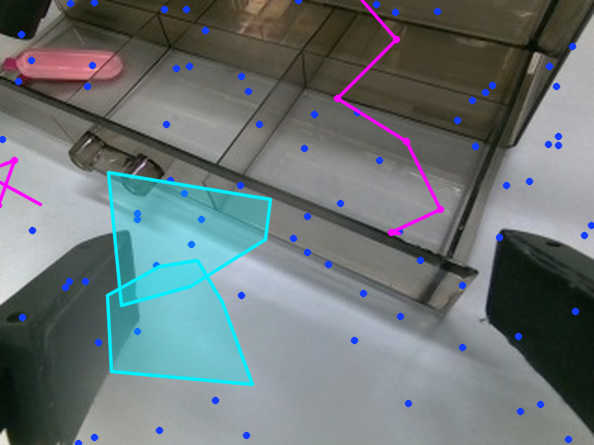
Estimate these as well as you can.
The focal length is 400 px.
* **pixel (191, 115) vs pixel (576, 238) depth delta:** 1.5 in
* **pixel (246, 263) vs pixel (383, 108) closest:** Pixel (246, 263)
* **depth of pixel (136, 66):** 7.4 in
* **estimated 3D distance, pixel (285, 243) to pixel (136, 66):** 4.8 in
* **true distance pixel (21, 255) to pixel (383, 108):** 5.7 in
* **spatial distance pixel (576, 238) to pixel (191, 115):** 5.7 in
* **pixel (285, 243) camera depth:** 5.2 in
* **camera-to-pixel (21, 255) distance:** 5.4 in
